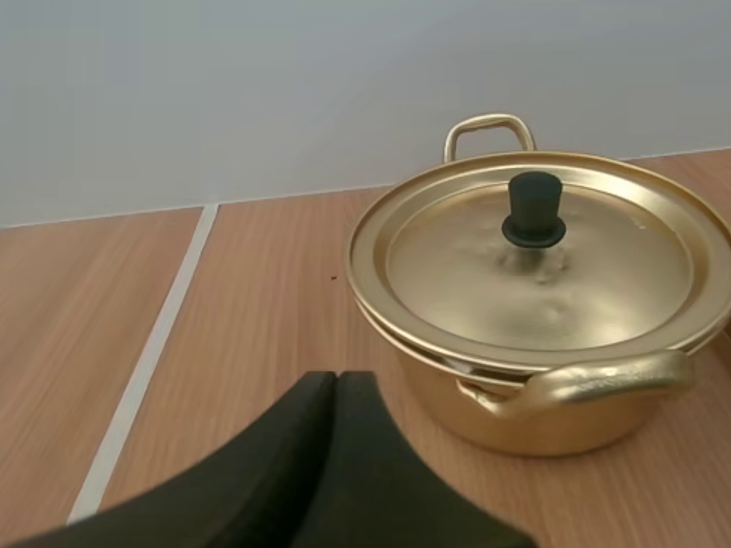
Question: Work out how far pixel (147,15) is from the camera's viewpoint. Give it in m. Roughly is fine. Just the number.
Answer: 0.40

Question: From the camera's point of view, is pixel (94,103) more than 0.72 meters away? Reply YES or NO.
Answer: NO

Question: Could you figure out which of pixel (494,251) and pixel (229,112) is farther away?
Answer: pixel (229,112)

Question: I need the actual distance from pixel (494,251) to pixel (94,103), not the on-screen one. Give it in m. Roughly is fine. Just the number.
Answer: 0.34

Question: depth from camera for pixel (603,324)
Give it in m. Roughly is fine. Just the number.
Answer: 0.21

Question: What's the camera depth reading for pixel (404,115), in m? Roughly is fine. Just the number.
Answer: 0.44

Question: What's the range from the camera to pixel (262,306), in m? Roughly is fine. Just the number.
Answer: 0.37

